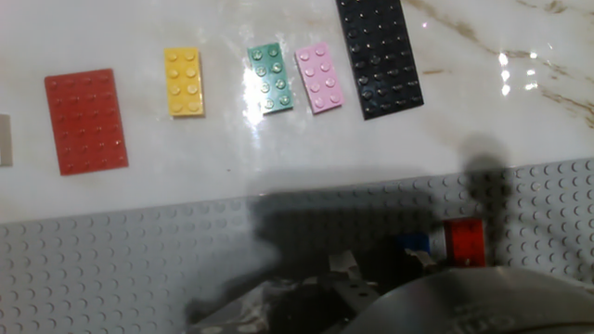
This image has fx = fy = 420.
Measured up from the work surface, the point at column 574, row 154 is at 0.0 cm.
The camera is 21.6 cm above the work surface.
